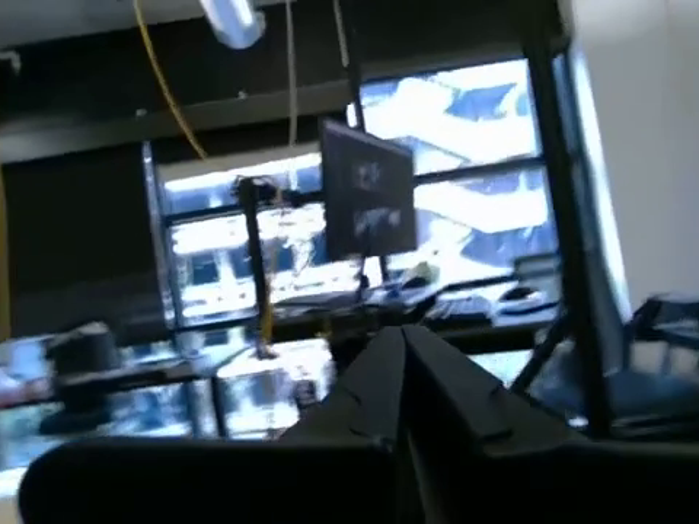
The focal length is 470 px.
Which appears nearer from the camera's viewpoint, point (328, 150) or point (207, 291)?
point (328, 150)

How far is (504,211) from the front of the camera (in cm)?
353.2

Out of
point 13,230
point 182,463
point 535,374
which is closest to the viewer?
point 182,463

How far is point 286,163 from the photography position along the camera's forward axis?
3426 millimetres

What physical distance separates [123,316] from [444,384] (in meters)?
3.59

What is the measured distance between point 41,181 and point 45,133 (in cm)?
35.1

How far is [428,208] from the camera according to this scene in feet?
11.58

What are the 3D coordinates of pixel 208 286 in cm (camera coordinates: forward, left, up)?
(336.5, 100.7, -17.2)

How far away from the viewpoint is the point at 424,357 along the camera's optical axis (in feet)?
0.27

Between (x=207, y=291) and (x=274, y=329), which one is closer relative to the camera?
(x=274, y=329)

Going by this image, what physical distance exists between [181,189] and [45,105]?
1129mm

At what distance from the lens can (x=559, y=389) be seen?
33.87 inches

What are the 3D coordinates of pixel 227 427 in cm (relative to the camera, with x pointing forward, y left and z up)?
(230.3, 60.0, -81.4)

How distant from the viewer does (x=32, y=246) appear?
3258 mm

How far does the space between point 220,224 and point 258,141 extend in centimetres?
66.2

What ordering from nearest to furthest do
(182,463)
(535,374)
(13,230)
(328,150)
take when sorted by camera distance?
(182,463)
(535,374)
(328,150)
(13,230)

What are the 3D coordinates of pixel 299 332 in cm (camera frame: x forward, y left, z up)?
(142.9, 15.3, -21.4)

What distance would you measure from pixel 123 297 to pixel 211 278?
62.2 cm

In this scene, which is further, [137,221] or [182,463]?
[137,221]

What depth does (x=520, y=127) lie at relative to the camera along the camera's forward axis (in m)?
3.54

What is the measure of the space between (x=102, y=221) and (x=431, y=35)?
272.3cm

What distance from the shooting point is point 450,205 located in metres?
3.53

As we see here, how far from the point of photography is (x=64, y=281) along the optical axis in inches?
128.28
